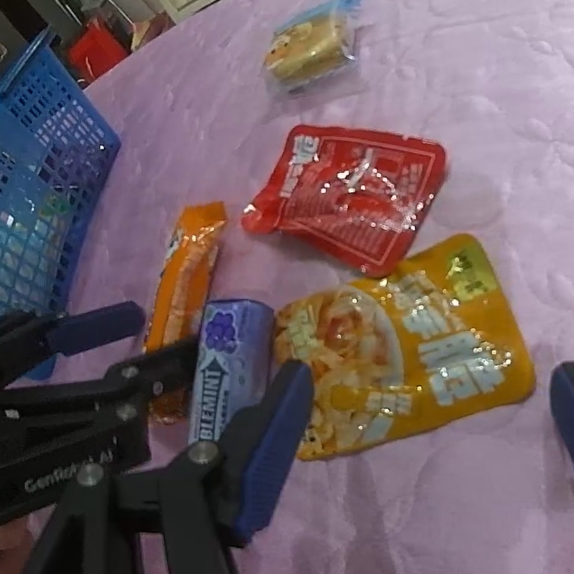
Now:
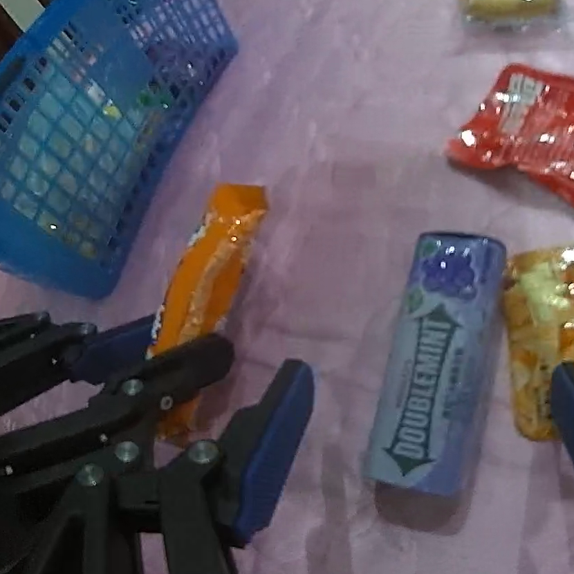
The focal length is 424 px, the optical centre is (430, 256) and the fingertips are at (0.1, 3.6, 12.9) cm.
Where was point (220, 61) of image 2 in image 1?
[106, 159]
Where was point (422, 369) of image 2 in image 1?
[206, 408]
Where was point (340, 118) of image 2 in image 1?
[181, 201]
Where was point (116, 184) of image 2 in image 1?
[38, 287]
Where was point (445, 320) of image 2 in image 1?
[217, 369]
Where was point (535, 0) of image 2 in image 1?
[320, 54]
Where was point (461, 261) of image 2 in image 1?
[227, 321]
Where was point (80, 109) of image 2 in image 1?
out of view
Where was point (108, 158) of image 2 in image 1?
[26, 267]
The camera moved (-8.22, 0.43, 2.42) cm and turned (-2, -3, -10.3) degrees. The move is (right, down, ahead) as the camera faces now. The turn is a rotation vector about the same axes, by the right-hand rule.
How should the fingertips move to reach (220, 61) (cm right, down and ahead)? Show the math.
Same point in image 1: (106, 159)
Lens distortion: too large to triangulate
Depth ≈ 24.7 cm
Right of the camera ≈ -14.7 cm
Down from the camera ≈ -13.6 cm
Offset = (right, down, depth) - fingertips = (-14.7, -13.6, 24.7) - (0.1, 3.6, 12.9) = (-14.8, -17.2, 11.8) cm
Between the fingers? no
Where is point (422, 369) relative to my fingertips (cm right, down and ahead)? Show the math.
Same point in image 1: (206, 408)
Lens distortion: too large to triangulate
Depth ≈ 11.8 cm
Right of the camera = (x - centre x) × depth / focal length = (422 - 430) × 11.8 / 424 = -0.2 cm
Down from the camera = (y - centre y) × depth / focal length = (369 - 256) × 11.8 / 424 = 3.1 cm
Offset = (right, down, depth) - fingertips = (-0.2, 3.1, 11.8) - (0.1, 3.6, 12.9) = (-0.3, -0.5, -1.1) cm
Between the fingers? yes
